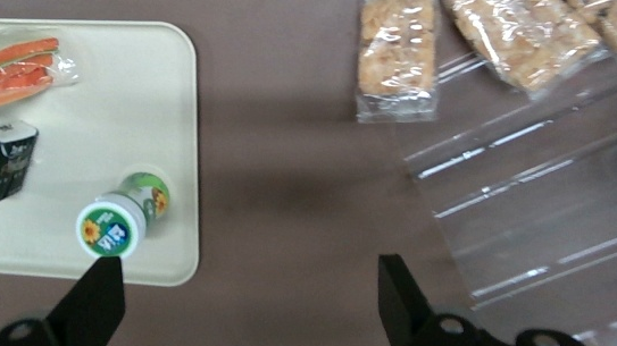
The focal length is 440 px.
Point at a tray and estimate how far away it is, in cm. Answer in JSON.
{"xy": [169, 121], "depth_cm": 42.6}
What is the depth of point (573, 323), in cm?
42.6
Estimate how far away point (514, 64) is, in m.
0.349
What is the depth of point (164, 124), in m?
0.427
